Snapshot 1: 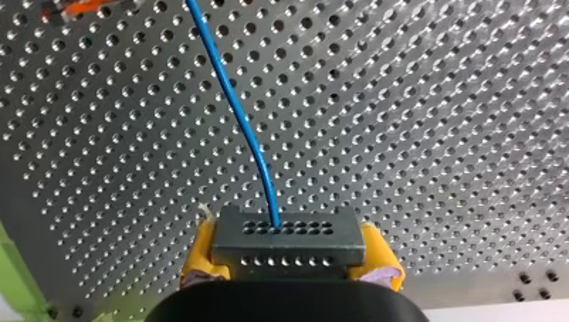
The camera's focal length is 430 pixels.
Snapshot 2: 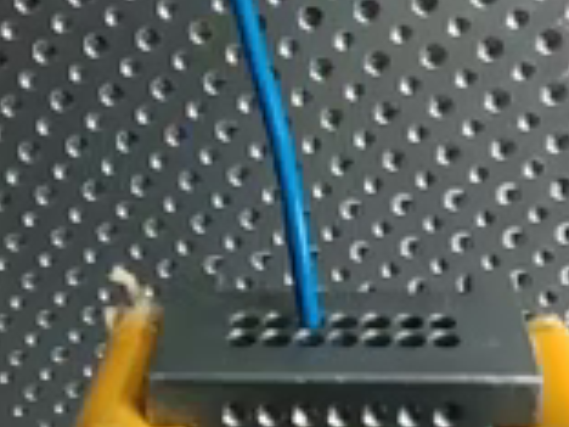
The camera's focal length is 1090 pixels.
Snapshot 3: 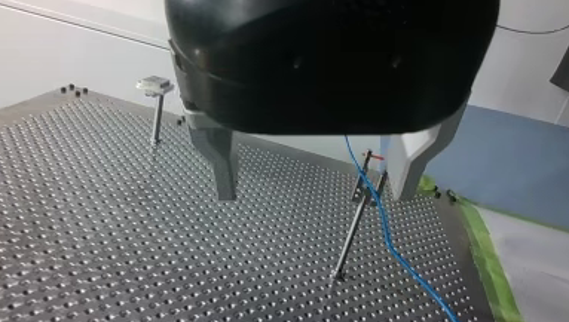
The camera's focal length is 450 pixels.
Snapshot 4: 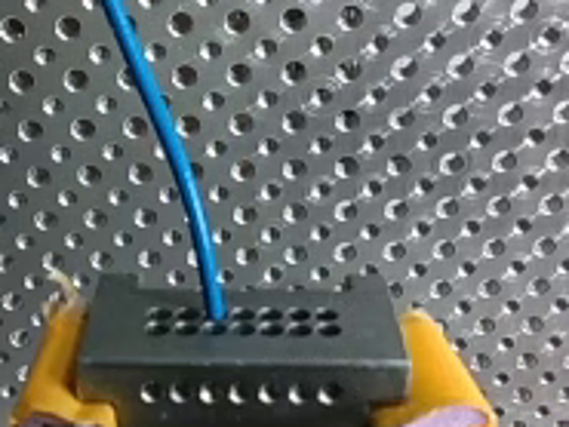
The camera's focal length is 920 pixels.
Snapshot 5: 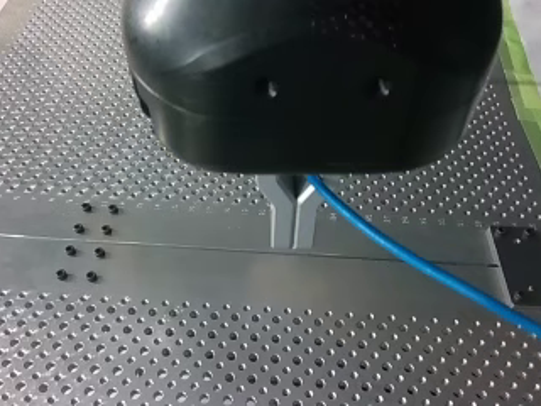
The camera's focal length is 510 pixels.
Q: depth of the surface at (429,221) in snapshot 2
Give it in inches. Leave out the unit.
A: 16.6
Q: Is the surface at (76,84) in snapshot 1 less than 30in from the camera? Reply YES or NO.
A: YES
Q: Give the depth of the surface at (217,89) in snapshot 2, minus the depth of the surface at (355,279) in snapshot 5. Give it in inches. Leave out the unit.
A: -4.8
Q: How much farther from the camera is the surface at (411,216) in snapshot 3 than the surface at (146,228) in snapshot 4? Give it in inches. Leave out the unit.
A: 15.4
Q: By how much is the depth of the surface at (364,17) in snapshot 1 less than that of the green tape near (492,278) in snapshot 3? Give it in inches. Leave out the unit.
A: 12.9
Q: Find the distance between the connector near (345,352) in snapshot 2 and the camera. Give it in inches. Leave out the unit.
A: 5.0
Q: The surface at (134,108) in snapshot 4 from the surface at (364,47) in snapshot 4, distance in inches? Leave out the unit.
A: 3.5
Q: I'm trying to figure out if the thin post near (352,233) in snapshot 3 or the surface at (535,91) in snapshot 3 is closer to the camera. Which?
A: thin post near (352,233) in snapshot 3
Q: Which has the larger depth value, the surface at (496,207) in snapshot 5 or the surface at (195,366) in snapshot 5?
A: surface at (496,207) in snapshot 5
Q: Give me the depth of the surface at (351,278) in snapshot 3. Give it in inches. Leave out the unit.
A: 21.9
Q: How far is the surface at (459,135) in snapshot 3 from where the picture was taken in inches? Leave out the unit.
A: 46.4
